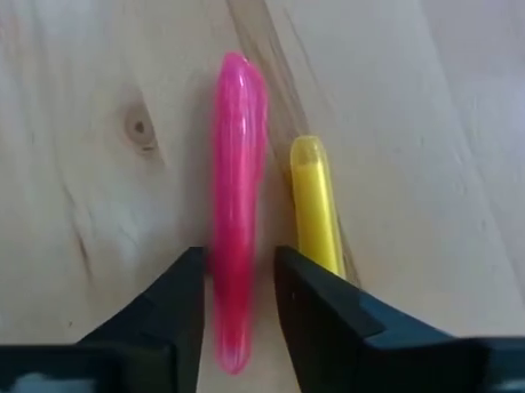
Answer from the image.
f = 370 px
From the lens, the pink marker seen at (239, 126) is about four inches away.
From the viewpoint of this photo, the yellow marker seen at (318, 227) is four inches away.
